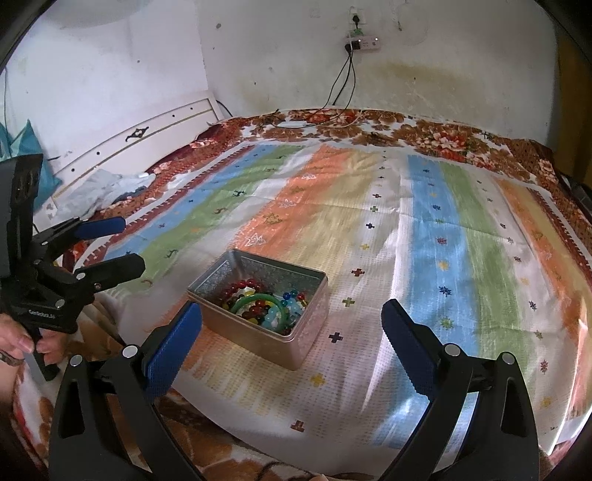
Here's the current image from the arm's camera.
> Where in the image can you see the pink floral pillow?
Can't see any pink floral pillow
> Find the open metal tin and give the pixel.
[237, 329]
> striped cloth visible?
Yes
> Between the spot at pixel [463, 152] and the headboard @ [130, 144], how much farther out is the latter?
126 mm
